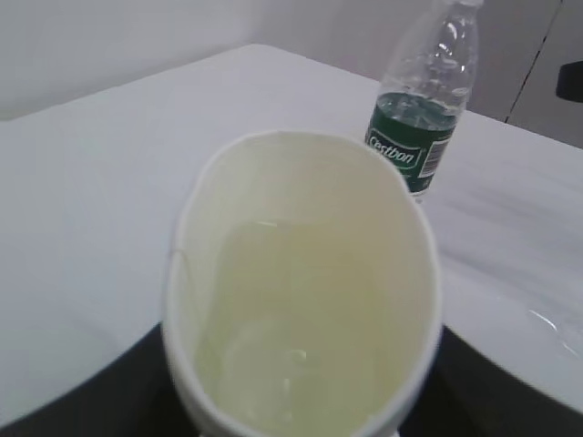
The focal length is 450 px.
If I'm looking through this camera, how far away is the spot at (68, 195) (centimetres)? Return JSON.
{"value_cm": 29.3}
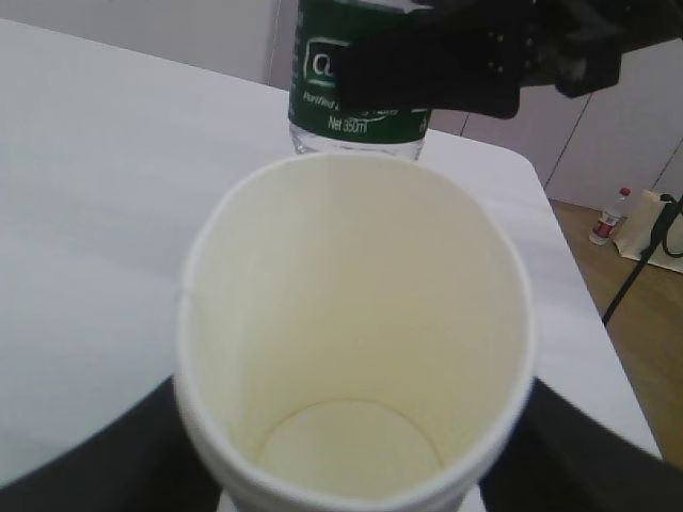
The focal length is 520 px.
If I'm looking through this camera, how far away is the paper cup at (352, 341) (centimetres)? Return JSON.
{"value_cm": 14.0}
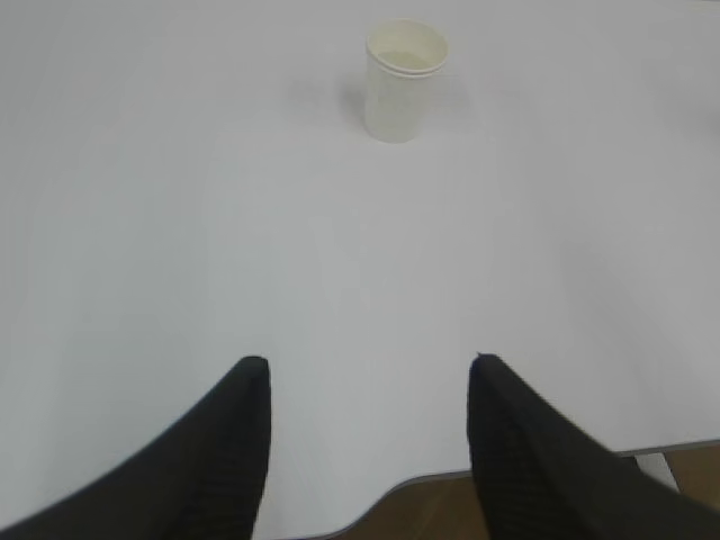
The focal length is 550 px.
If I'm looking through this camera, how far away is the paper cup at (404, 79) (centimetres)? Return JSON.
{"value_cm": 44.7}
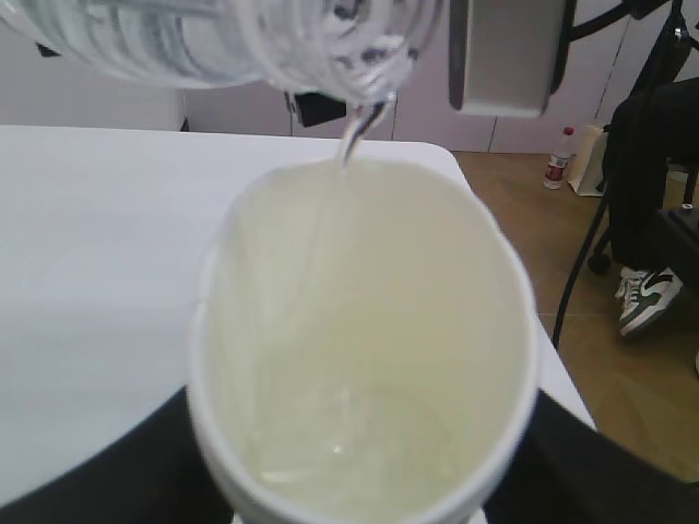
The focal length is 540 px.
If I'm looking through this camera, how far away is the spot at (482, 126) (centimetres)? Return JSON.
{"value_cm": 228.3}
